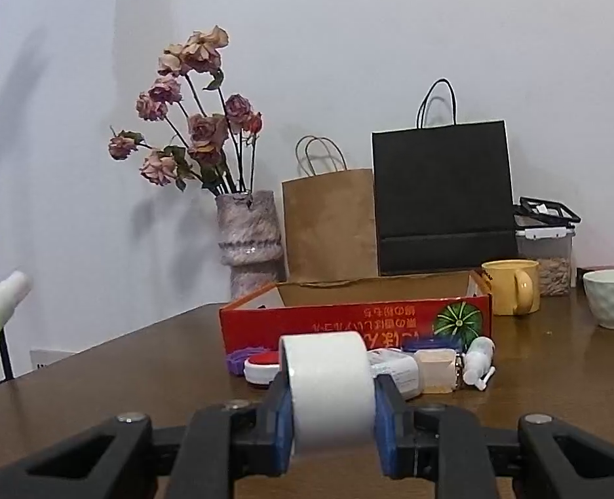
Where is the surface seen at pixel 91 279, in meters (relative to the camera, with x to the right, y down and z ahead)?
(-0.622, 0.081, 1.308)

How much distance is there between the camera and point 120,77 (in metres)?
1.220

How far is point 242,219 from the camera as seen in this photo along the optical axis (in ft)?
3.229

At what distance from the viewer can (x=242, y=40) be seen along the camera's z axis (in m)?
1.085

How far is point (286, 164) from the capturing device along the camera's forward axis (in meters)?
1.073

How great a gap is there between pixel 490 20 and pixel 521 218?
431 millimetres

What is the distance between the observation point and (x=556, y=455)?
70 mm

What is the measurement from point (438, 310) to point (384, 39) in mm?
679

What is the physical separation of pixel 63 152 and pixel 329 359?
4.681ft

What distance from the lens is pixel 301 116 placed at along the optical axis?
1.052m

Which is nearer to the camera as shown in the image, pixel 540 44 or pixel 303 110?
pixel 540 44

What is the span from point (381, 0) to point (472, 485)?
1.084 metres

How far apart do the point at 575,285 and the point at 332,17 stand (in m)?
0.771

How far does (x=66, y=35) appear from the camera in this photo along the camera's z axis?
4.222 ft

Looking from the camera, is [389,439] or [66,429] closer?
[389,439]

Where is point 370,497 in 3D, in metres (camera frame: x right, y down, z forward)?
(0.038, 0.154, 0.274)

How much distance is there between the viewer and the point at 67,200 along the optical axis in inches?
51.91

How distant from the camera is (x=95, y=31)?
1244mm

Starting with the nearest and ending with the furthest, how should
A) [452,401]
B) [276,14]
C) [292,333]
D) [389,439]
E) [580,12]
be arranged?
[389,439] < [452,401] < [292,333] < [580,12] < [276,14]

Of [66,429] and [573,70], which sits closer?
[66,429]

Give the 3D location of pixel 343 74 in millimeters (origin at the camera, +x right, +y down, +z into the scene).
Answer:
(76, -381, 1011)

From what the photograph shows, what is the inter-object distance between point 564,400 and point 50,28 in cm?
165.8

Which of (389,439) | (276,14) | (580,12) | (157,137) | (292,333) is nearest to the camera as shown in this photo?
(389,439)
